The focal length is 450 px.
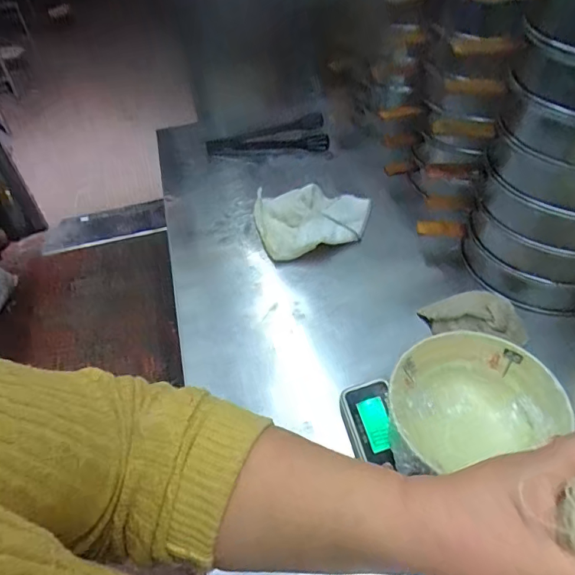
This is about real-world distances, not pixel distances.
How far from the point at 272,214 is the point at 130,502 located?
65.9 cm

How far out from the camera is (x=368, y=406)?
0.564 metres

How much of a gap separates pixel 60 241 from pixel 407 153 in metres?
1.744

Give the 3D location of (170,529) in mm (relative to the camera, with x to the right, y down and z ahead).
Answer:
(-67, 139, 260)

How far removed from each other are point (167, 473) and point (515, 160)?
0.566 metres

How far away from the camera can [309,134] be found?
3.285 ft

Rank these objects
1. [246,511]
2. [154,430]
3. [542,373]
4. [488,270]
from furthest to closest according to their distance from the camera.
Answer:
1. [488,270]
2. [542,373]
3. [154,430]
4. [246,511]

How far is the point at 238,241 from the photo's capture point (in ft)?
2.751

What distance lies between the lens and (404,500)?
238 mm

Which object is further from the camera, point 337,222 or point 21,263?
point 21,263

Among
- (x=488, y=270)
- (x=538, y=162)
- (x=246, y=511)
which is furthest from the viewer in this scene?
(x=488, y=270)

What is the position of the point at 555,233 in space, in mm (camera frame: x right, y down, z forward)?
(350, -71, 593)

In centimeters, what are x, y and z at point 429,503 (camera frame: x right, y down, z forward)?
(7.3, 11.1, 23.4)

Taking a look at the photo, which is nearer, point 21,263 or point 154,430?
point 154,430

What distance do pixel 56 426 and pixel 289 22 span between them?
0.652 meters

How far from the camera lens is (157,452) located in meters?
0.267

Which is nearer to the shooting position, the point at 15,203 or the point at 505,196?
the point at 505,196

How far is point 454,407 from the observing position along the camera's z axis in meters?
0.516

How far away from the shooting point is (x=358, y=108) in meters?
0.971

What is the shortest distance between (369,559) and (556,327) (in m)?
0.556

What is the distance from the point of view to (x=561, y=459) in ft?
0.748

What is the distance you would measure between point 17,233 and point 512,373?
2.151 m

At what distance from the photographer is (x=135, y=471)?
0.260 meters
